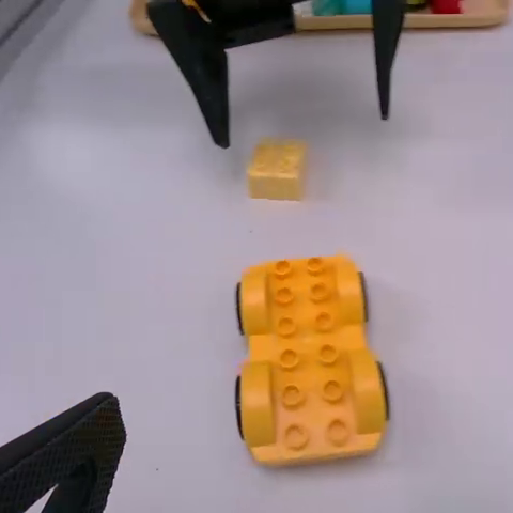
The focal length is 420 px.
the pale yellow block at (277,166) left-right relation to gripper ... left
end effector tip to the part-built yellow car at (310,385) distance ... 8.0 cm
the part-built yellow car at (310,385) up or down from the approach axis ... down
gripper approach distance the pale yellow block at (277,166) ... 19.1 cm
